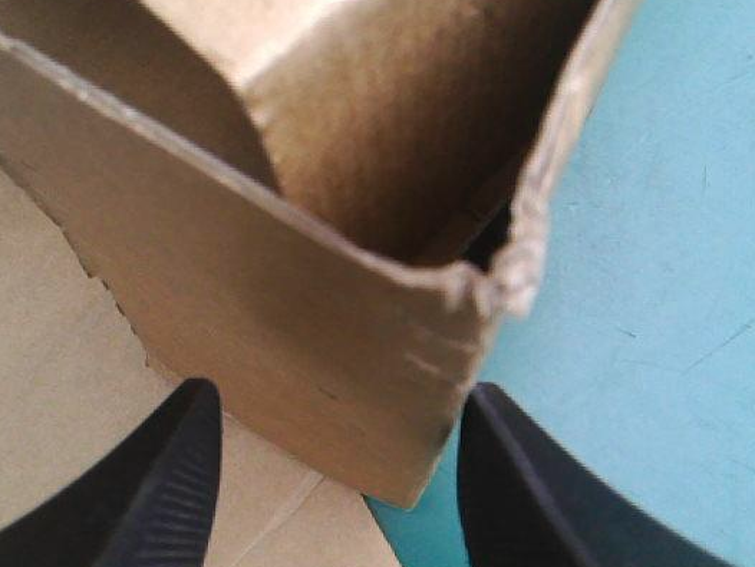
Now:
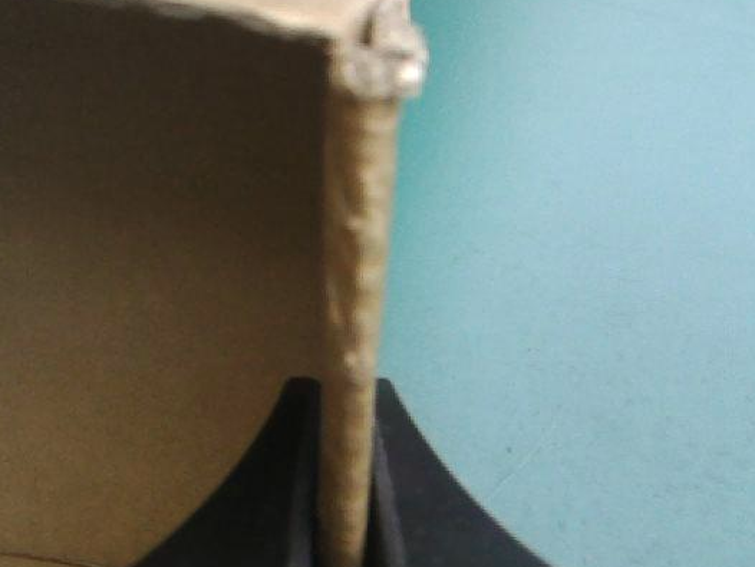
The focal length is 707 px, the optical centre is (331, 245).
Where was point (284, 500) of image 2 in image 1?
on the gripper
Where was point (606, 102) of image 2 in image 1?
out of view
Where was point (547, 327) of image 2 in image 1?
out of view
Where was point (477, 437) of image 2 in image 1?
[727, 60]
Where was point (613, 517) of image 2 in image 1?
out of view
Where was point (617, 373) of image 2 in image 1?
out of view
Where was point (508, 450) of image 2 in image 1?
[753, 75]
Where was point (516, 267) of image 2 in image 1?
out of view
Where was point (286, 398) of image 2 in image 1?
on the gripper
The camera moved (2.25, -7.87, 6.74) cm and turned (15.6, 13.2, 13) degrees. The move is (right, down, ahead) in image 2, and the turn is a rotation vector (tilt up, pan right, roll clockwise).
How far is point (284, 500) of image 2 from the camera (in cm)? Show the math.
In image 1: it moves with the camera, so can't triangulate
Depth by eye ≈ 8.1 cm
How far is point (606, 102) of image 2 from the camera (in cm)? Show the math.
In image 1: out of view, so can't triangulate
Depth by eye ≈ 31.8 cm
